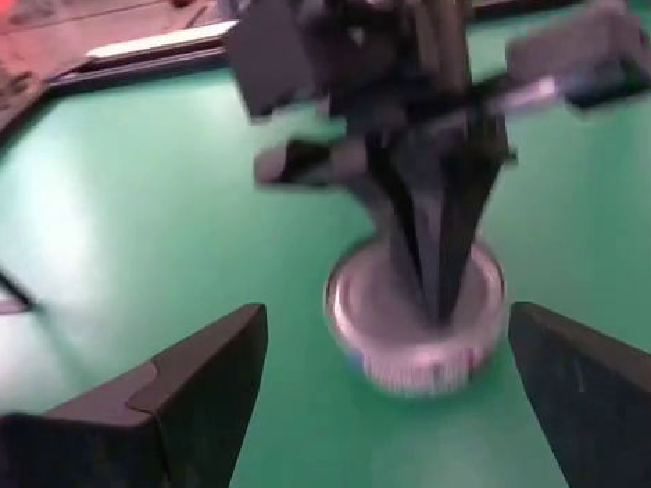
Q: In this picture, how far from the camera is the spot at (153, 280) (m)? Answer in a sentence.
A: I'd say 0.312 meters.
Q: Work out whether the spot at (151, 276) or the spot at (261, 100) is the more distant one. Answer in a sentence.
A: The spot at (151, 276) is the more distant one.
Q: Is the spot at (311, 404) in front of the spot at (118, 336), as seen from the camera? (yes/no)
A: yes
